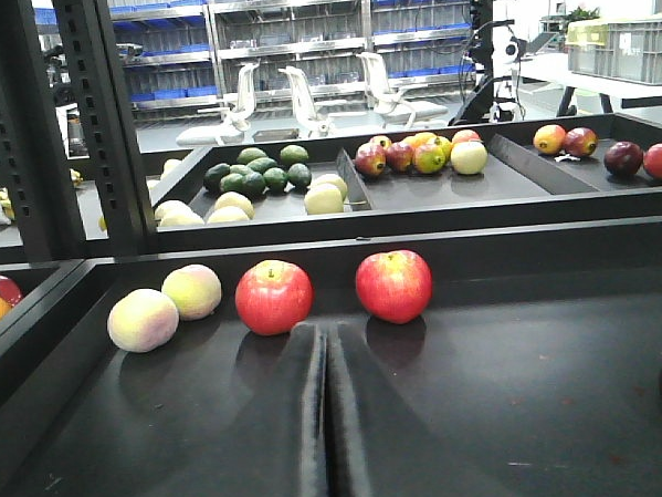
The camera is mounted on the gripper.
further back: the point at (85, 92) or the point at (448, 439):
The point at (85, 92)
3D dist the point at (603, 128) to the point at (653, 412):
1215mm
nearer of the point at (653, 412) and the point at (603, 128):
The point at (653, 412)
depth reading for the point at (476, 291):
781mm
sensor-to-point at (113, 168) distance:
788mm
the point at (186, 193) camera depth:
1278mm
